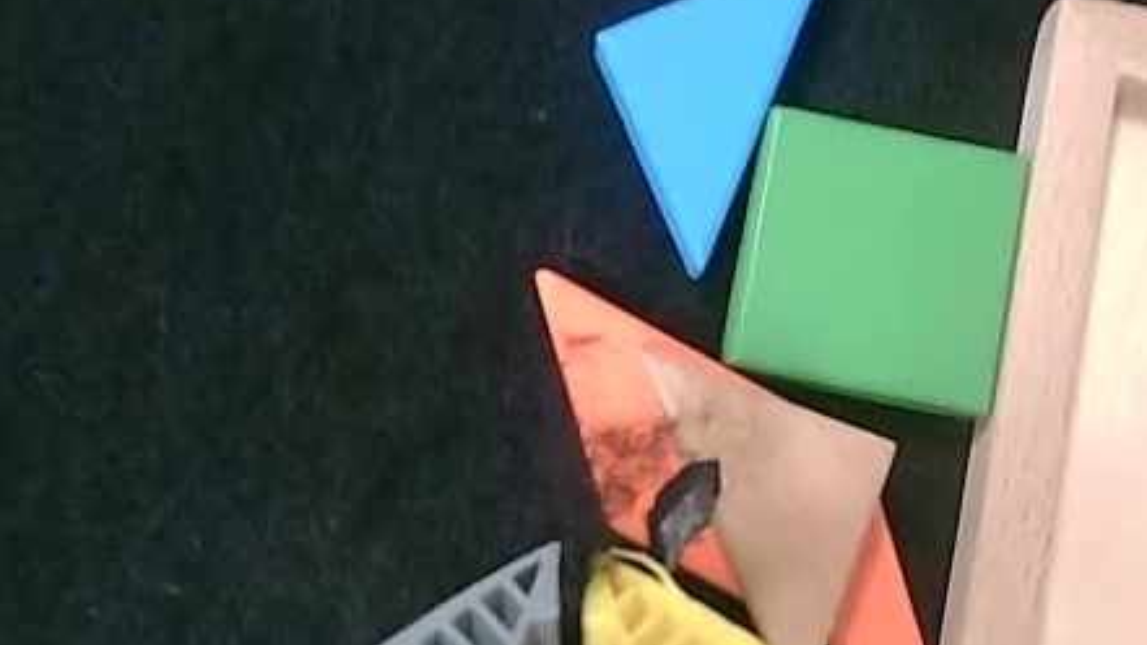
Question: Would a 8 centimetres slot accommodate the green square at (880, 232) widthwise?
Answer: yes

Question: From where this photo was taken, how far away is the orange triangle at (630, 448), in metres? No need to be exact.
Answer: The camera is 0.15 metres from the orange triangle at (630, 448).

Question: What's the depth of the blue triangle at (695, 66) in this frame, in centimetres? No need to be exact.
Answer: 16 centimetres or so.

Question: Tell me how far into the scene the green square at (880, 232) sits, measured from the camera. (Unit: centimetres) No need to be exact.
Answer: Close to 15 centimetres.

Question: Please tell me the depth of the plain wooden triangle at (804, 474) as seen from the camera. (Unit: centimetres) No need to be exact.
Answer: The camera is 14 centimetres from the plain wooden triangle at (804, 474).

